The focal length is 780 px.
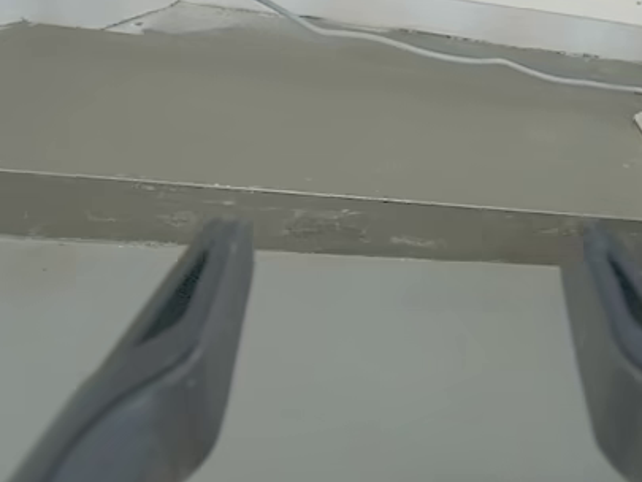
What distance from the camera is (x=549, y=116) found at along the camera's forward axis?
2.880 feet

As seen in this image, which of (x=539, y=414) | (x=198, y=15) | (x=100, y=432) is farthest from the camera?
(x=198, y=15)

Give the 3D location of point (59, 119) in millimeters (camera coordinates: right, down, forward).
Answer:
(-241, -113, 725)

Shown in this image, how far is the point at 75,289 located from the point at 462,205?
35.8 cm

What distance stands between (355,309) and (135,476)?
64.0 centimetres

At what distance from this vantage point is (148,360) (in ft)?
0.276

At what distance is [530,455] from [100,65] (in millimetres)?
562

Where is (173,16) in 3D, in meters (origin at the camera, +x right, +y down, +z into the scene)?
(-0.173, -0.265, 0.907)

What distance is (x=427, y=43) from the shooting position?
963 millimetres

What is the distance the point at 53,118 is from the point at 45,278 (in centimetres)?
15.3

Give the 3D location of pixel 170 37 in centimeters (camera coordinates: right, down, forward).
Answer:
(-16.9, -23.0, 87.0)

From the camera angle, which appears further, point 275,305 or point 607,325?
point 275,305

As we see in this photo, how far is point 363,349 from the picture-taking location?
681mm

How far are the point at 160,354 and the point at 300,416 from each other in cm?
55.5

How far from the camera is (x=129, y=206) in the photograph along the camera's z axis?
27.48 inches

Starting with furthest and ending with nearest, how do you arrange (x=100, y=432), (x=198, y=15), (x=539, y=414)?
(x=198, y=15)
(x=539, y=414)
(x=100, y=432)

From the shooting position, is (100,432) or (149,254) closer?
(100,432)

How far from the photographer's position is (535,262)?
2.597 feet

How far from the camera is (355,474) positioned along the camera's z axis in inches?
23.49

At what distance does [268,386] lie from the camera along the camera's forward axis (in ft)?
2.097

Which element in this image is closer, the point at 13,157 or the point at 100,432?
the point at 100,432

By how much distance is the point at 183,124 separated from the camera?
75.3 centimetres

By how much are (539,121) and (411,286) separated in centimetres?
27.4
